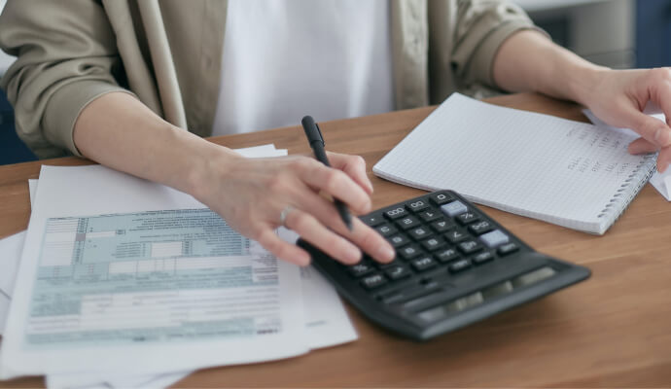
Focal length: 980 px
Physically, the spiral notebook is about one hundred ninety-nine millimetres in length.
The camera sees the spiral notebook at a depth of seven hundred eighty-one millimetres.
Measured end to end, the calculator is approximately one hundred seventy-four millimetres.
